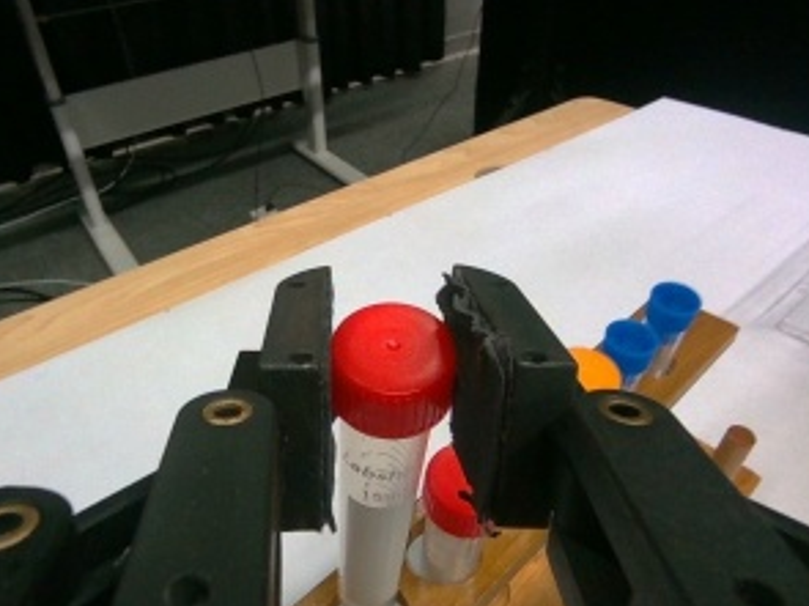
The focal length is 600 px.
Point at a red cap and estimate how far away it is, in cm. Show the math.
Position in the image: (393, 352)
Edges: (393, 305), (393, 437)
Span in pixels = 437 - 305 = 132 px
Real span ≈ 2.2 cm
Distance from the camera = focal length × real span / span in pixels = 600 × 2.2 / 132 = 10.0 cm
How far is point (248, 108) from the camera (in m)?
2.275
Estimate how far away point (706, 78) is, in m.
1.101
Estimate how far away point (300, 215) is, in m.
0.551
